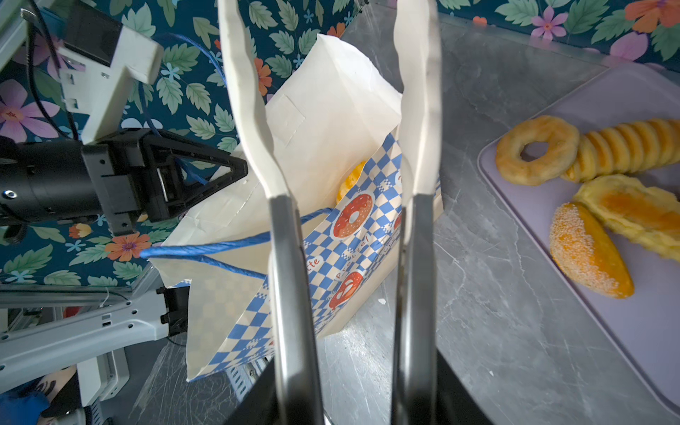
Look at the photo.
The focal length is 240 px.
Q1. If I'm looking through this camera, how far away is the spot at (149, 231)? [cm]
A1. Approximately 63.0 centimeters.

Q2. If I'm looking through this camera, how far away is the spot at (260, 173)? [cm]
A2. Approximately 7.3 centimeters.

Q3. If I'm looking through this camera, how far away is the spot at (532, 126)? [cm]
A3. Approximately 36.6 centimeters.

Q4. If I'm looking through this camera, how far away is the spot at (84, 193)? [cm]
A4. Approximately 17.5 centimeters.

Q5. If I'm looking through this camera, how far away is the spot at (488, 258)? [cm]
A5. Approximately 37.5 centimeters.

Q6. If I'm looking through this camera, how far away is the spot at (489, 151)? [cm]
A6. Approximately 41.8 centimeters.

